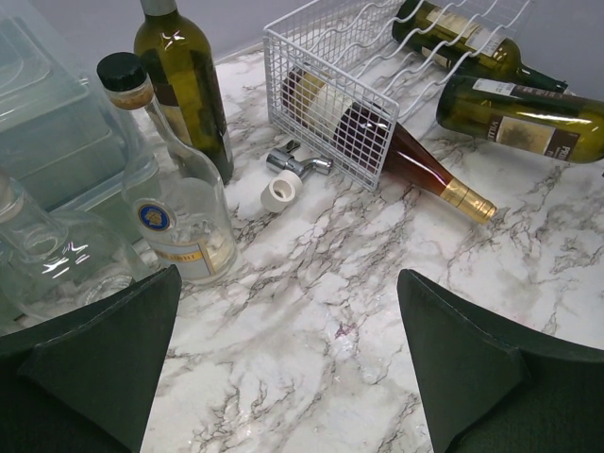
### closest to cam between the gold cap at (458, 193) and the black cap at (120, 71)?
the black cap

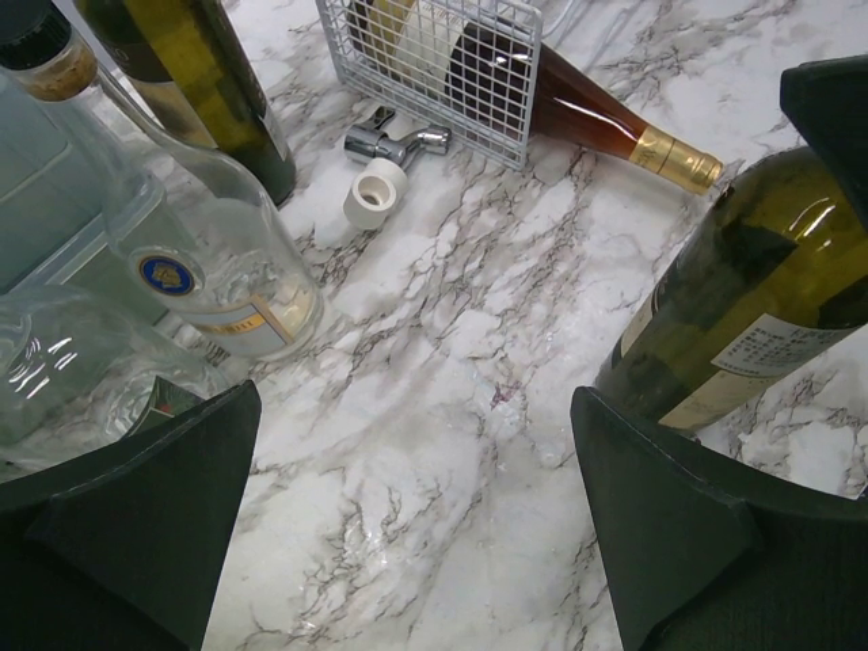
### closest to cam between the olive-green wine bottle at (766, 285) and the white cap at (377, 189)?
the olive-green wine bottle

